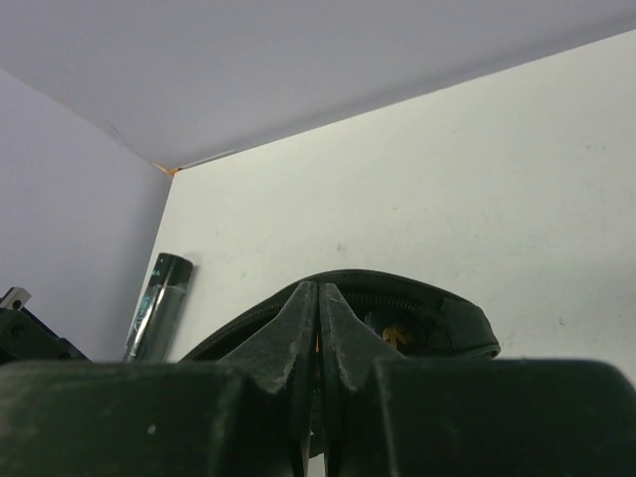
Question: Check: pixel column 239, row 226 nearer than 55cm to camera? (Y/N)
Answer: N.

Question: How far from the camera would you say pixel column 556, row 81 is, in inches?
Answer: Approximately 22.7in.

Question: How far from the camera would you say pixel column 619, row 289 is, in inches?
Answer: Approximately 17.2in.

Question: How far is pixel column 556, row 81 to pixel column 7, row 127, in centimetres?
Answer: Approximately 87.8cm.

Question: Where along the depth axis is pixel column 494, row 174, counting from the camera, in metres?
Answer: Approximately 0.571m.

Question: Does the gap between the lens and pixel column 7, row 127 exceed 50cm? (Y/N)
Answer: Y.

